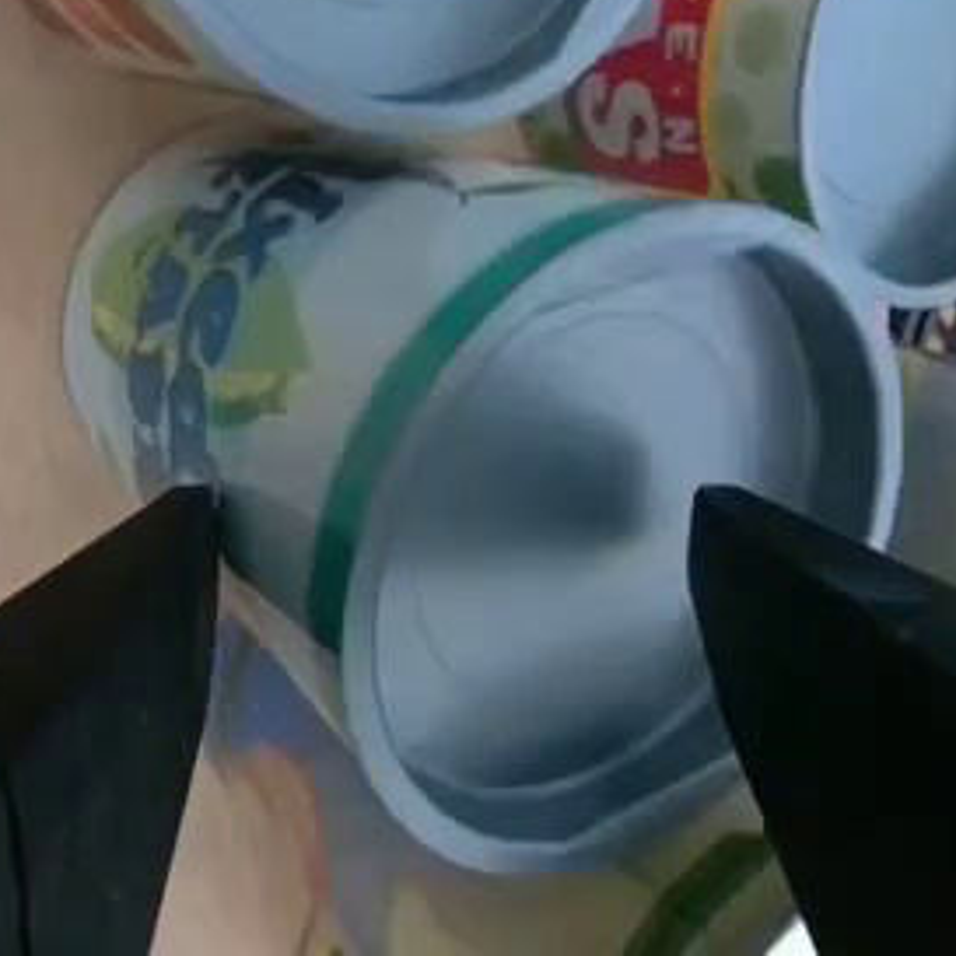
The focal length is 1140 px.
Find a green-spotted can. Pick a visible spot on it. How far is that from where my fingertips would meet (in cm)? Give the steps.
Where the fingertips would meet: at (474, 525), depth ≈ 10.9 cm
Green-spotted can: at (460, 355), depth ≈ 9.1 cm
Ahead = object depth - fingertip depth = 9.1 - 10.9 = -1.8 cm
Right of the fingertips ≈ -0.3 cm
Down from the fingertips ≈ -1.7 cm
Total distance = sqrt(ahead^2 + right^2 + down^2) = sqrt((-1.8)^2 + (-0.3)^2 + (-1.7)^2) = 2.5 cm
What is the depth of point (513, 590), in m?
0.106
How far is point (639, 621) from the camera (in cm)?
11.5
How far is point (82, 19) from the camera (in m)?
0.127
